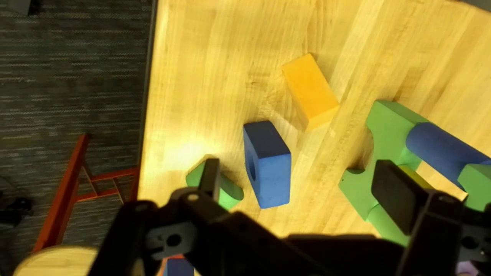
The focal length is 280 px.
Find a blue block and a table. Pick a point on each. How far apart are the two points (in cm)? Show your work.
Blue block: at (274, 180), depth ≈ 31.0 cm
Table: at (215, 77), depth ≈ 31.8 cm
Difference across the image ≈ 13.3 cm
Depth difference = 31.8 - 31.0 = 0.8 cm
Straight-line distance = sqrt(difference across the image^2 + depth difference^2) = sqrt(13.3^2 + 0.8^2) = 13.3 cm
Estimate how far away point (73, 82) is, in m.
1.197
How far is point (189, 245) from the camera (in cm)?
11.5
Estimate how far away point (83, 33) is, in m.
1.114
